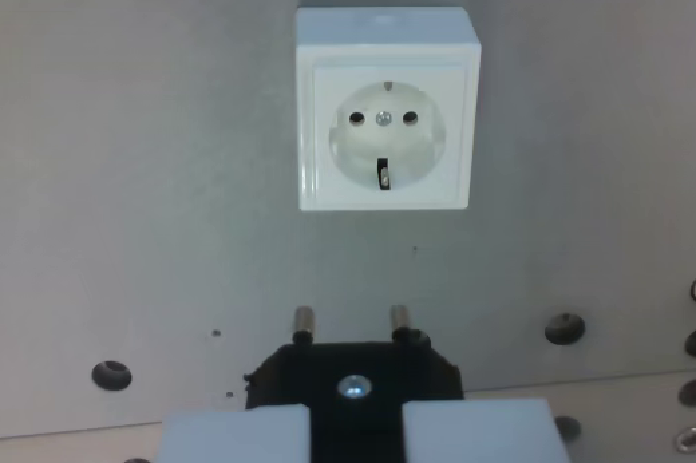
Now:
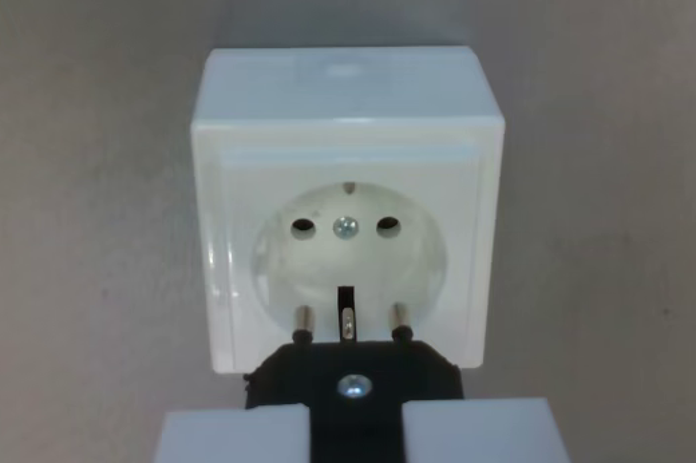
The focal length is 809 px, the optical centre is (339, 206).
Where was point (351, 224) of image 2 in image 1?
[387, 116]
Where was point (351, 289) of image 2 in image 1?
[386, 160]
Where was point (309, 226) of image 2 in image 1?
[361, 118]
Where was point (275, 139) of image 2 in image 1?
[345, 56]
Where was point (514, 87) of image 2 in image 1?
[492, 33]
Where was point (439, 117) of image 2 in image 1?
[442, 43]
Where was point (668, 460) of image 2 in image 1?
[603, 304]
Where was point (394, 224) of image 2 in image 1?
[413, 117]
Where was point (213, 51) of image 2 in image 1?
[299, 9]
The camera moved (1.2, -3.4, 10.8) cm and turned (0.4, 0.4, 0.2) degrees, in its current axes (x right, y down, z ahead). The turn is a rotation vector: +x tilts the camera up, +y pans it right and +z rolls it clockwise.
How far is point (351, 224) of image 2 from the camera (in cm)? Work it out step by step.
In image 1: (387, 116)
Lens distortion: small
Corrected for the turn = (387, 116) rotated by (-0.4, -0.4, -0.2) degrees = (381, 122)
Shift in y = 122 - 224 = -102 px
Pixels from centre = 122 - 206 = -84 px
Depth = (focal length · move down - pixels from centre · move ahead) / shift = (809 · (-3.4) - (-84) · 10.8) / (-102) = (-2750.6 - (-907.2)) / (-102) = -1843.4 / (-102) = 18.1 cm
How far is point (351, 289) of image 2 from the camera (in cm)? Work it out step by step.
In image 1: (386, 160)
Lens distortion: small
Corrected for the turn = (386, 160) rotated by (-0.4, -0.4, -0.2) degrees = (380, 166)
Shift in y = 166 - 289 = -123 px
Pixels from centre = 166 - 206 = -40 px
Depth = (focal length · move down - pixels from centre · move ahead) / shift = (809 · (-3.4) - (-40) · 10.8) / (-123) = (-2750.6 - (-432)) / (-123) = -2318.6 / (-123) = 18.9 cm
